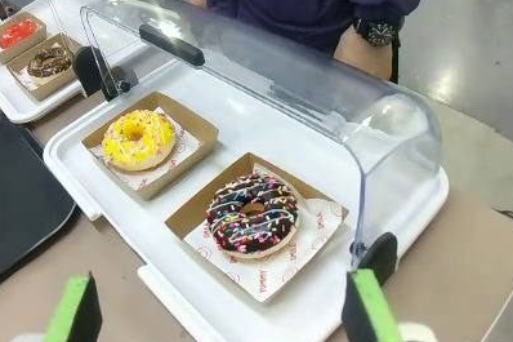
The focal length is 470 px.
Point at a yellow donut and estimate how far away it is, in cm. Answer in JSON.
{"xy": [138, 142], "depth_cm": 56.5}
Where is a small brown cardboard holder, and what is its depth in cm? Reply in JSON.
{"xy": [146, 183], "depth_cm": 53.7}
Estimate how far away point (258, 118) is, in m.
0.595
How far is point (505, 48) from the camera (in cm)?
167.1
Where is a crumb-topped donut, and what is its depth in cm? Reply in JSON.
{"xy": [251, 213], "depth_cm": 45.7}
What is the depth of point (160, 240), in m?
0.506
